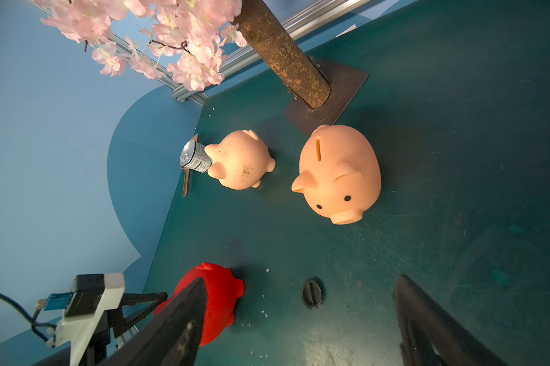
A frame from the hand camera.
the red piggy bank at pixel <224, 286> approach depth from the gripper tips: 0.17m
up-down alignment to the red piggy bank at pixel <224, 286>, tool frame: down 0.23m
